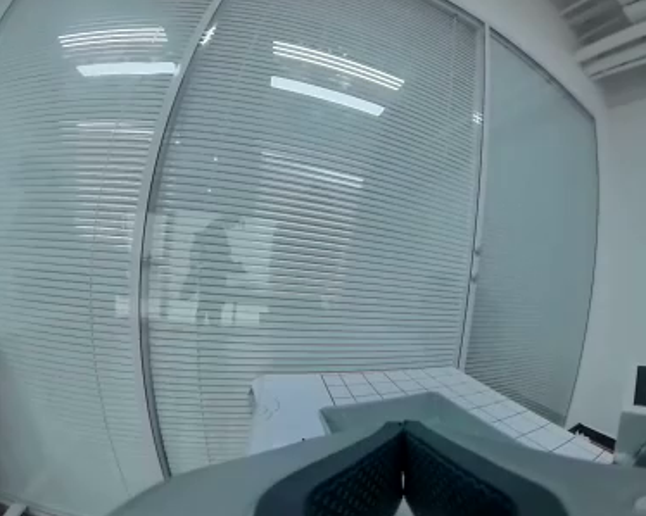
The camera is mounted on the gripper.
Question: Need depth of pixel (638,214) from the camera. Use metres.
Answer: 0.836m

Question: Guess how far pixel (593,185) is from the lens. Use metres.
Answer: 1.034m

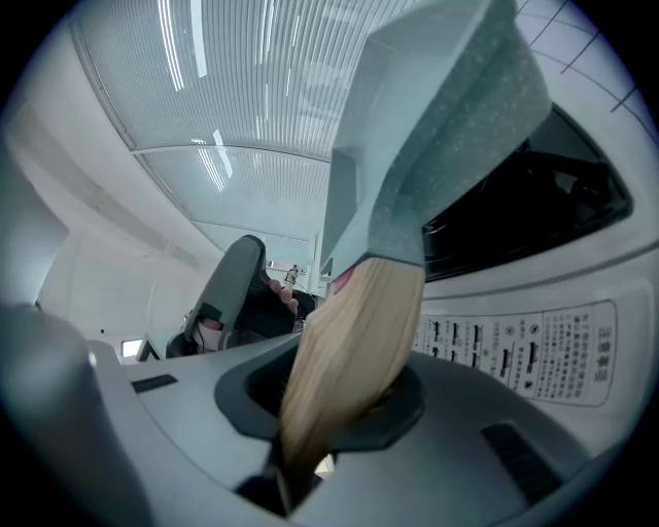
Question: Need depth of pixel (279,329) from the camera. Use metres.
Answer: 0.159m

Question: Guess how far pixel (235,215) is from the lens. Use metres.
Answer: 1.410m

